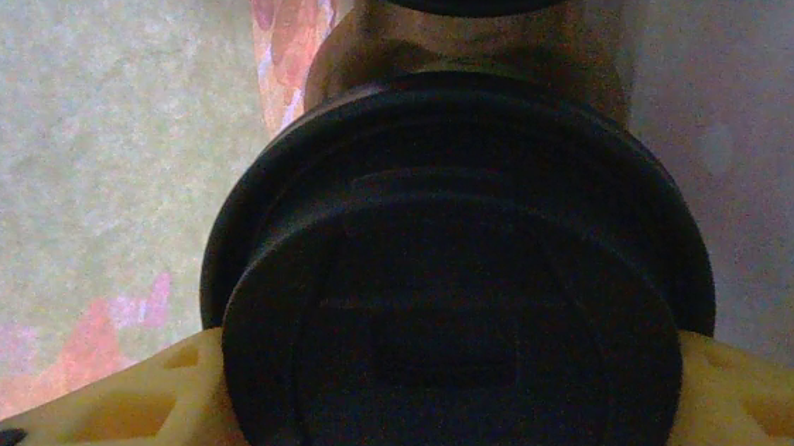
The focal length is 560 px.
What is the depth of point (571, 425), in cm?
6.8
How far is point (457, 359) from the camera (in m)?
0.076
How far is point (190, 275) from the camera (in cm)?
11.8
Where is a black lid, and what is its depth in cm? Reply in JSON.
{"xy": [466, 268], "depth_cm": 7.2}
